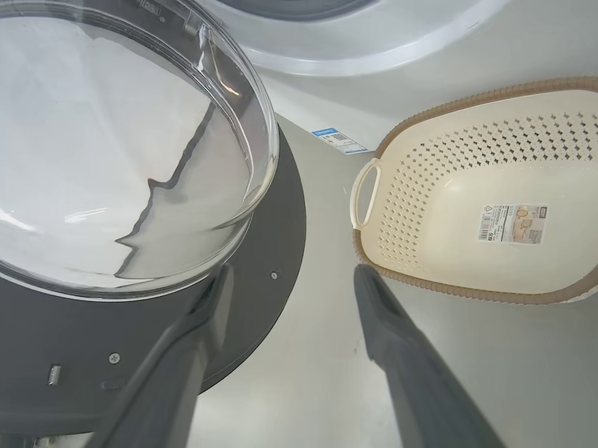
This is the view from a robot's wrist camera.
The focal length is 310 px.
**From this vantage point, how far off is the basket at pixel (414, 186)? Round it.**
It's roughly 49 cm from the lens.

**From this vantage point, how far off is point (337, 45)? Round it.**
It's roughly 42 cm from the lens.

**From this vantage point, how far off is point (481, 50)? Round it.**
It's roughly 34 cm from the lens.

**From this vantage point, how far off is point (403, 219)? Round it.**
It's roughly 47 cm from the lens.

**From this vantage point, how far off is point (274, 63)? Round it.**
It's roughly 47 cm from the lens.

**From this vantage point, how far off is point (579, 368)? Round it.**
It's roughly 34 cm from the lens.

